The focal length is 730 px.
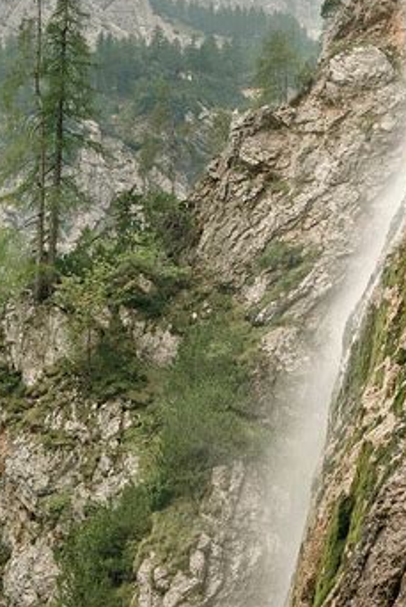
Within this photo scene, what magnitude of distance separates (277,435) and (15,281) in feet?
45.5

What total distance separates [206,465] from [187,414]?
1.33 metres

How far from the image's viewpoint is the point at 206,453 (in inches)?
771

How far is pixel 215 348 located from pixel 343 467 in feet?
35.7

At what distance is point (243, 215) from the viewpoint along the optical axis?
27.3m

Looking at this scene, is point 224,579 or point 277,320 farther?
point 277,320

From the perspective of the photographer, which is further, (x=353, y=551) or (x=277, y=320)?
(x=277, y=320)

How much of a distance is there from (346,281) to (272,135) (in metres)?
8.65

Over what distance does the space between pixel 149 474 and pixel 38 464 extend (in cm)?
451

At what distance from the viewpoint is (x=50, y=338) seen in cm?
2588

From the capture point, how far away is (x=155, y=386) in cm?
2329

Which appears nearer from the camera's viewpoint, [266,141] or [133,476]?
[133,476]

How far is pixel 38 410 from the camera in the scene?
24.5 m

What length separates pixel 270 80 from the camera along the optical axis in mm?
51913

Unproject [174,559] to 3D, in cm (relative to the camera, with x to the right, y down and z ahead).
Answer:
(-68, 575, 1806)

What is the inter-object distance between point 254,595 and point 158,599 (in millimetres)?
2119

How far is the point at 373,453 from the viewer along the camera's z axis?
9.77 meters

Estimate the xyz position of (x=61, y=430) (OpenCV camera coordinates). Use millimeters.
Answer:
(-4401, 3808, 23424)

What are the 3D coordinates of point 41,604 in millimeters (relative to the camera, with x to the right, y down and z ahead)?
(-4133, 7482, 20014)

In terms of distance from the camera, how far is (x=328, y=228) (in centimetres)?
2453

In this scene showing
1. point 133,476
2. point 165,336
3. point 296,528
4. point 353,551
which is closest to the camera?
point 353,551

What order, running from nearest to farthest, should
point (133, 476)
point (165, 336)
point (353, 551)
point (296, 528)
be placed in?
point (353, 551), point (296, 528), point (133, 476), point (165, 336)

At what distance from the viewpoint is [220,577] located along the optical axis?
17.8 metres
